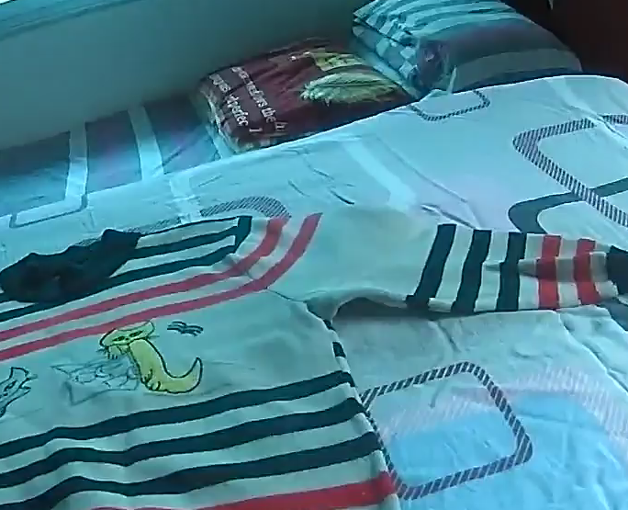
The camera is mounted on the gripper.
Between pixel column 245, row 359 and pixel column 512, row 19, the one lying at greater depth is pixel column 512, row 19.
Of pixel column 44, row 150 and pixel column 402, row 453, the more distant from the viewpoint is pixel column 44, row 150.
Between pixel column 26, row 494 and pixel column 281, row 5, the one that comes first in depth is pixel column 26, row 494.
